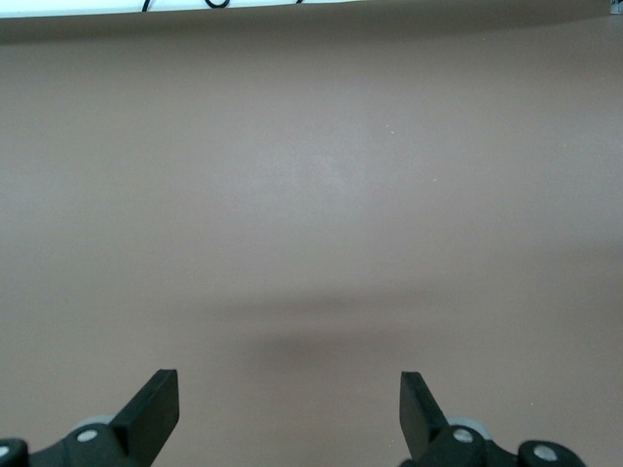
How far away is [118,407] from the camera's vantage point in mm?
599

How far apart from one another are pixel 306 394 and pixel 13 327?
467 mm

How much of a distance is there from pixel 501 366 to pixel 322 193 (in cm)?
38.2

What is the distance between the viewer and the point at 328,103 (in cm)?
56.5

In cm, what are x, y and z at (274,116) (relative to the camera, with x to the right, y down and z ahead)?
(-5.9, -18.4, 56.6)

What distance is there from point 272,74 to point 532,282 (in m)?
0.505

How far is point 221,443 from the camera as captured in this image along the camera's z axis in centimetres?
58.9

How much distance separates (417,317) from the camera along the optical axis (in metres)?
0.576

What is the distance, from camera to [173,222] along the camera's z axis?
1.876 feet

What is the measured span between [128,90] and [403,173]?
43.5 centimetres

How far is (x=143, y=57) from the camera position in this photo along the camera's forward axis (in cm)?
57.0

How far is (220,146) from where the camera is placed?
56.8 cm

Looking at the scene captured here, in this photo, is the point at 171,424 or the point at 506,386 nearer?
the point at 171,424

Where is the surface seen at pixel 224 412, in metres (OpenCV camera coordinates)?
(-0.140, 0.271, 0.587)

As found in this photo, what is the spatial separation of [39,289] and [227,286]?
292 mm

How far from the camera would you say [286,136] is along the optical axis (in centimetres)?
56.6

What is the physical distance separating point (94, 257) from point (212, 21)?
404 mm

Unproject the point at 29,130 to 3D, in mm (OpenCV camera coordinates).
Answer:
(-434, -164, 572)

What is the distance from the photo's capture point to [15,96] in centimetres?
57.1

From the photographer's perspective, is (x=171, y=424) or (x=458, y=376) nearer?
(x=171, y=424)

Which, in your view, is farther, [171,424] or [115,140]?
[115,140]
